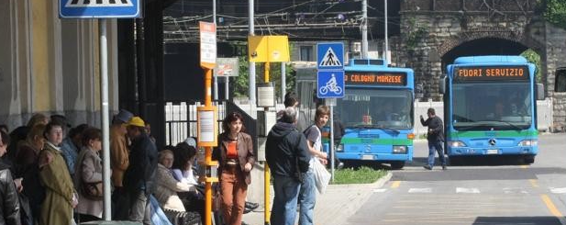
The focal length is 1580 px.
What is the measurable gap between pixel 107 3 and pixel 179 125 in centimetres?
1694

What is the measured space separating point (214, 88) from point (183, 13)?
2611 centimetres

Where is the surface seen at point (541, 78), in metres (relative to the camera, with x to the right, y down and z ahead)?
(12.54, -1.64, 77.02)

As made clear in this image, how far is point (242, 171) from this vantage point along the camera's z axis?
1780 cm

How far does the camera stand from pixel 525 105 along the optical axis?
4154cm

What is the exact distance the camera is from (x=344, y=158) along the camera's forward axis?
4042 centimetres

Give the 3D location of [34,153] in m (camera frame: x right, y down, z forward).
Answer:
(-2.07, 0.34, 13.10)

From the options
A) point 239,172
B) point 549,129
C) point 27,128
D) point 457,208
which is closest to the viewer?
point 27,128

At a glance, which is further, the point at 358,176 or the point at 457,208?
the point at 358,176

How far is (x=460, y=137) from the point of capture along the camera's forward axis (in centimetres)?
4185

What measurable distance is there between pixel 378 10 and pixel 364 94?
3790cm

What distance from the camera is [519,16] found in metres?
76.6

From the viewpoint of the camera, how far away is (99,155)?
15232 mm

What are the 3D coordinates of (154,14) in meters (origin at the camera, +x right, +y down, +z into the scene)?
(-1.96, -1.50, 23.97)

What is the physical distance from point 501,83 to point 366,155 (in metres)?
4.26

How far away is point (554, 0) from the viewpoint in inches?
2967

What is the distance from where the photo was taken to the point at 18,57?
18578 mm

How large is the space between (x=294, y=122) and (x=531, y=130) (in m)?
23.8

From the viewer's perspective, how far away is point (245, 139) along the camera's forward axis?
17.9 meters

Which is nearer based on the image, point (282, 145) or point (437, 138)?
point (282, 145)

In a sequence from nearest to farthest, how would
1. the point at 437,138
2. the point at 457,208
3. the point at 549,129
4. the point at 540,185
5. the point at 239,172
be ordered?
the point at 239,172
the point at 457,208
the point at 540,185
the point at 437,138
the point at 549,129

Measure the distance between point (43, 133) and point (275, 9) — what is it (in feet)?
211

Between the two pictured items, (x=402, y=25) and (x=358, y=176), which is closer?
(x=358, y=176)
